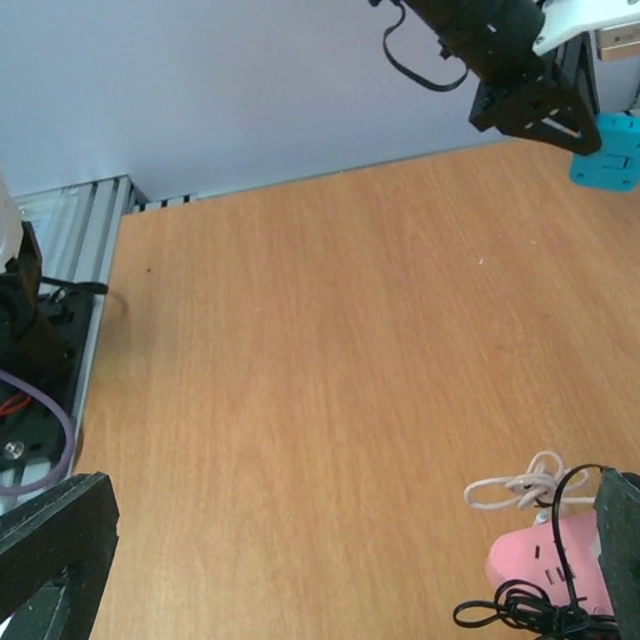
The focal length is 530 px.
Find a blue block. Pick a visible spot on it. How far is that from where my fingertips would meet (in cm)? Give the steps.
Where the fingertips would meet: at (354, 502), depth ≈ 9.5 cm
Blue block: at (614, 167), depth ≈ 41.5 cm
Ahead = object depth - fingertip depth = 41.5 - 9.5 = 32.0 cm
Right of the fingertips ≈ 20.9 cm
Down from the fingertips ≈ -15.3 cm
Total distance = √(ahead² + right² + down²) = √(32.0² + 20.9² + (-15.3)²) = 41.2 cm
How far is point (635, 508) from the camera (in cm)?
8.1
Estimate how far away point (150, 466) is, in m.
0.424
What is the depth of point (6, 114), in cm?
61.8
